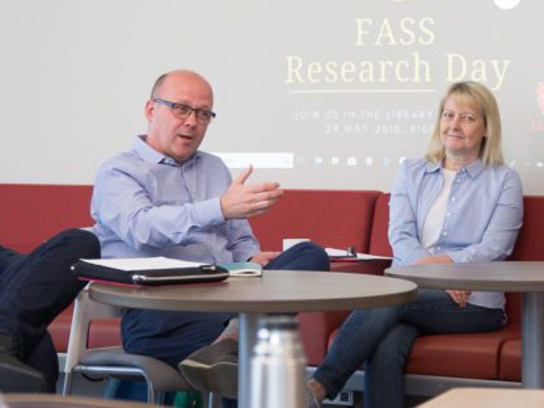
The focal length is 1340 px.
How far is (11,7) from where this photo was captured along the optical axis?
18.9ft

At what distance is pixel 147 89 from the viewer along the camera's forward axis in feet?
18.0

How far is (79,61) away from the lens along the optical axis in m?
5.62

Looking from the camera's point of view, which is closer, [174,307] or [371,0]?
[174,307]

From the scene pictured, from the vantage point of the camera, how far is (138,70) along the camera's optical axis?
18.1ft

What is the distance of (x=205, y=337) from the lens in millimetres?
3558

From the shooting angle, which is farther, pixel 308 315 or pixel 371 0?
pixel 371 0

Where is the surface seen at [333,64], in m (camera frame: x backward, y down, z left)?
(-5.16, -0.54, -0.24)

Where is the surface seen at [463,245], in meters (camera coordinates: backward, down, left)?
(-4.52, 0.14, -0.65)

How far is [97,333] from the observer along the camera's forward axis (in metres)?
4.47

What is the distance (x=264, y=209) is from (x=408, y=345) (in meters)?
0.82

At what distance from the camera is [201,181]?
4118 millimetres

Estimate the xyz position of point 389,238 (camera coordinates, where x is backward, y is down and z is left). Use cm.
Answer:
(-461, 12, -41)

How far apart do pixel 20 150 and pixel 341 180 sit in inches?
56.9

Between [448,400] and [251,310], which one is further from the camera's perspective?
[251,310]

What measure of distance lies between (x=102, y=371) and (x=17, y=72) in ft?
8.28

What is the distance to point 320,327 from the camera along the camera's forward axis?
168 inches

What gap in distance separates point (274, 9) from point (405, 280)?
86.6 inches

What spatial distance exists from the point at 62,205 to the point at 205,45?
85cm

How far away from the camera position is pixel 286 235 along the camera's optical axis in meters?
5.00

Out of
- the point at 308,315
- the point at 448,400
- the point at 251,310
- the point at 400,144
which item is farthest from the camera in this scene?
the point at 400,144

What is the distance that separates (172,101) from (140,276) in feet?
4.12

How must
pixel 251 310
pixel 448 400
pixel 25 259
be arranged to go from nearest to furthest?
pixel 448 400
pixel 251 310
pixel 25 259
